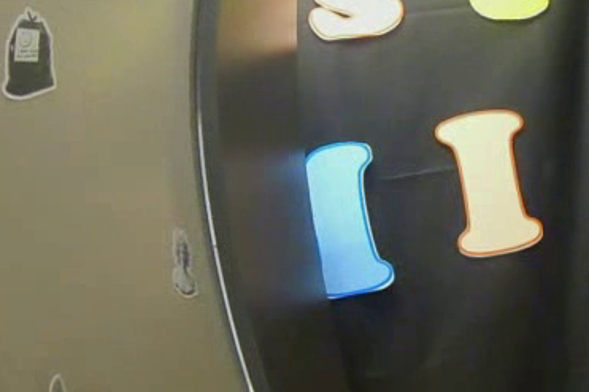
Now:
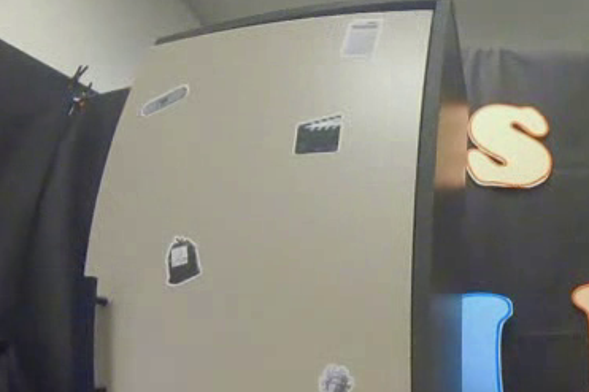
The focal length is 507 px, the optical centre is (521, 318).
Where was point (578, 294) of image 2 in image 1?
[441, 130]
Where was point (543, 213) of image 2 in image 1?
[397, 58]
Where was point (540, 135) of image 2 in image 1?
out of view
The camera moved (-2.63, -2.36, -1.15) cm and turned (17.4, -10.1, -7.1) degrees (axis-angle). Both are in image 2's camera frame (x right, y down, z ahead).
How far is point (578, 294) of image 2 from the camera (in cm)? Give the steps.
Match in image 1: (441, 130)
Lens distortion: too large to triangulate
Estimated depth ≈ 39.6 cm
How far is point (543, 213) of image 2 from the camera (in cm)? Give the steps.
Match in image 1: (397, 58)
Lens distortion: too large to triangulate
Estimated depth ≈ 40.6 cm
